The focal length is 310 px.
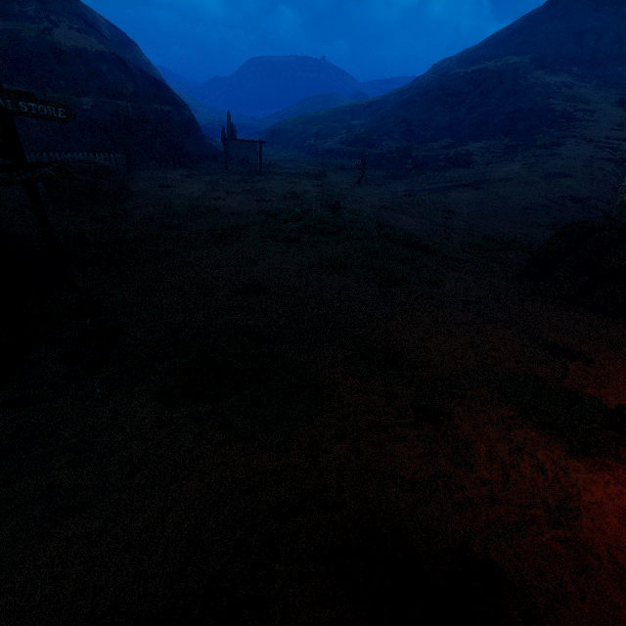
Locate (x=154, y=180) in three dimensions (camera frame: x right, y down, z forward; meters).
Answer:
(-8.51, -7.10, 16.77)

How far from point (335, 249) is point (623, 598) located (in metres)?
8.28

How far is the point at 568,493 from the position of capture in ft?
10.3

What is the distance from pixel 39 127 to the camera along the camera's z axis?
17.1 m

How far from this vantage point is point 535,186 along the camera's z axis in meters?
17.8

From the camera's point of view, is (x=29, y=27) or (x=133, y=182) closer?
(x=133, y=182)

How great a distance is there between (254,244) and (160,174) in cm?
1284

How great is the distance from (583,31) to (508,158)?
86.7 feet

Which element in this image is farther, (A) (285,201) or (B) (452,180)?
(B) (452,180)

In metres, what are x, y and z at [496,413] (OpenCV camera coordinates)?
(2.35, 1.29, 4.02)

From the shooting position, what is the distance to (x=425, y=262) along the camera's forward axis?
894 cm

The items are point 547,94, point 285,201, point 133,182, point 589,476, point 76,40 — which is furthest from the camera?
point 547,94

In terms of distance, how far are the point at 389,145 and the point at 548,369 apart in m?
35.6

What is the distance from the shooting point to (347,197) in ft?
54.7

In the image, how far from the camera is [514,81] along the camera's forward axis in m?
30.5

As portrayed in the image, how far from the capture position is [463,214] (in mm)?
15047

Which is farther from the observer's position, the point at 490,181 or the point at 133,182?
the point at 490,181

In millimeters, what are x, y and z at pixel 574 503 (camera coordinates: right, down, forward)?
(2550, 1854, 3051)

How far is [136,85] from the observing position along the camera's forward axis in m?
23.5

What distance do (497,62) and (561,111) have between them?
1442cm

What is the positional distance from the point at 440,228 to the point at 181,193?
38.4ft

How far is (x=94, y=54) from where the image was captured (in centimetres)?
2178

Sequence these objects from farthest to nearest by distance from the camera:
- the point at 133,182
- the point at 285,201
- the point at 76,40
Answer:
the point at 76,40 > the point at 133,182 > the point at 285,201
